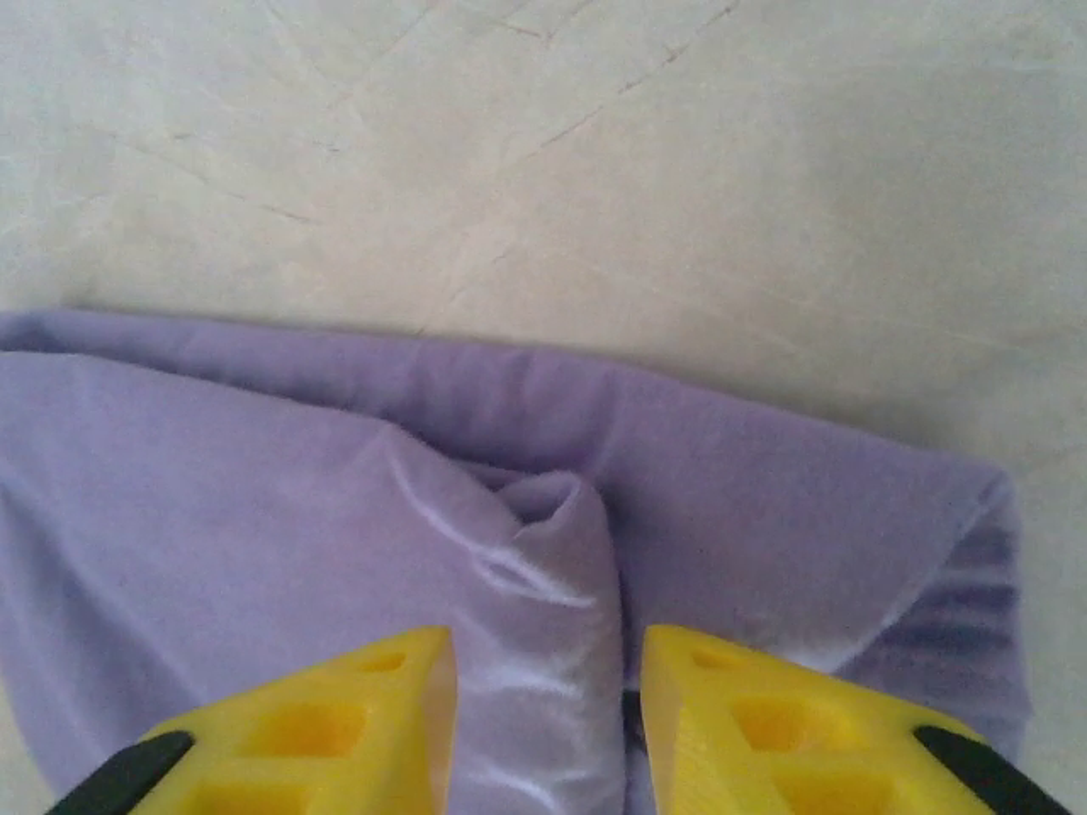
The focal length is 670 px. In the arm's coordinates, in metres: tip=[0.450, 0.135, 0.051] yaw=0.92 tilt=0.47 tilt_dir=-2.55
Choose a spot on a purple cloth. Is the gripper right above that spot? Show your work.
Purple cloth: at (253, 510)
Spot straight below the gripper: (586, 603)
Offset right in the picture ≈ -0.076 m
Offset up in the picture ≈ 0.000 m
Picture right, in the arm's axes = (cos(yaw), sin(yaw)) = (cos(0.92), sin(0.92)) = (0.606, 0.796)
Picture up, in the arm's axes = (-sin(yaw), cos(yaw)) = (-0.796, 0.606)
Move = offset right * picture right + offset up * picture up = -0.076 * (0.606, 0.796) + 0.000 * (-0.796, 0.606) = (-0.046, -0.060) m
Goal = tip + move = (0.450, 0.135) + (-0.046, -0.060) = (0.404, 0.075) m
Length of the move = sqrt((-0.046)^2 + (-0.060)^2) = 0.076 m
Lined up (within 0.02 m)? 0.076 >= 0.02, so no
